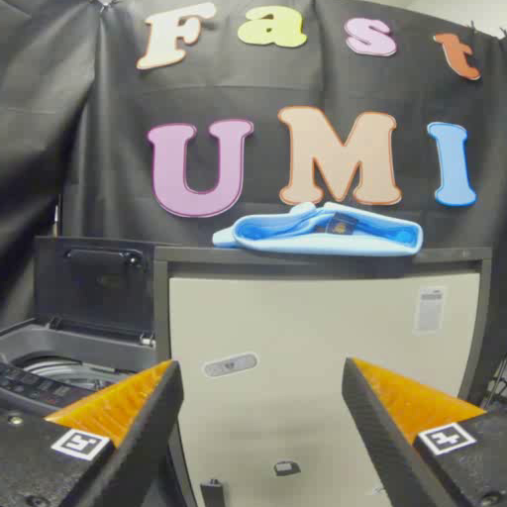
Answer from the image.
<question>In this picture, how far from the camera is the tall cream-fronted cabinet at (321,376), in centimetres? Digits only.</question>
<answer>32.0</answer>
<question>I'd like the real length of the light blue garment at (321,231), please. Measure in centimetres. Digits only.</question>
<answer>19.0</answer>
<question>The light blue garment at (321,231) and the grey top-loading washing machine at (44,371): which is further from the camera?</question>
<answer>grey top-loading washing machine</answer>
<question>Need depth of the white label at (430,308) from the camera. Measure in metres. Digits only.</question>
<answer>0.332</answer>
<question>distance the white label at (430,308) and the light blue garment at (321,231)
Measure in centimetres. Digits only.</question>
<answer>16.7</answer>
